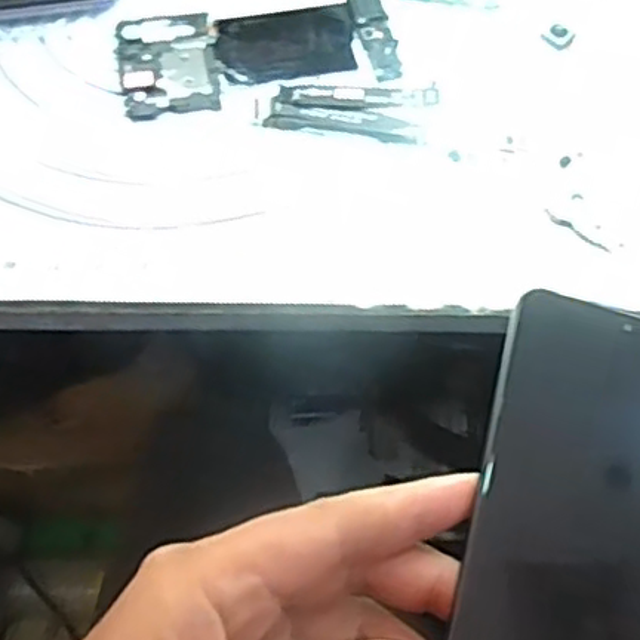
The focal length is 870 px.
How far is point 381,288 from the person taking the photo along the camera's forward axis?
1.285 feet

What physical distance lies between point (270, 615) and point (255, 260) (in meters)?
0.18

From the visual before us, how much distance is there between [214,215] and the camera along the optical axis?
407 mm

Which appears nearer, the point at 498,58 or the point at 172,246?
the point at 172,246

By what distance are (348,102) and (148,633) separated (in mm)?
279

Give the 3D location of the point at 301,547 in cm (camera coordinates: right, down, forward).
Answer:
(-0.5, 6.0, 24.5)

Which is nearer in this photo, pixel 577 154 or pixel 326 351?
pixel 577 154

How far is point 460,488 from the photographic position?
0.873 feet

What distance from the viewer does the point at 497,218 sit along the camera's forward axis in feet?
1.32

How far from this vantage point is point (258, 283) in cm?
39.0

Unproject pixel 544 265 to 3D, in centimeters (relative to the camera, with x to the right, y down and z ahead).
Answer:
(10.1, -2.5, 39.0)

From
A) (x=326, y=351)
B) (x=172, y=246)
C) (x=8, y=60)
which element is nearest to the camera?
(x=172, y=246)

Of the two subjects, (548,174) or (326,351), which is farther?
(326,351)

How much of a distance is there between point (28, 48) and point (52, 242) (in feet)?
0.40

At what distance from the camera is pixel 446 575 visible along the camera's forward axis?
0.26m

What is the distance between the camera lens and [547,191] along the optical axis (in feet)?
1.33

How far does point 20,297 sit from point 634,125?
0.30 m

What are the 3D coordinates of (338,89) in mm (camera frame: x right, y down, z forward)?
(10, -117, 431)

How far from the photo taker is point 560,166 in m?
0.41

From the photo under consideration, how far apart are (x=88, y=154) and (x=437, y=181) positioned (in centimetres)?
16.9

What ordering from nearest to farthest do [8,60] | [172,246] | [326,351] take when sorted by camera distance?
[172,246] < [8,60] < [326,351]

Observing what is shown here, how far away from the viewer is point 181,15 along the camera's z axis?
1.474 feet
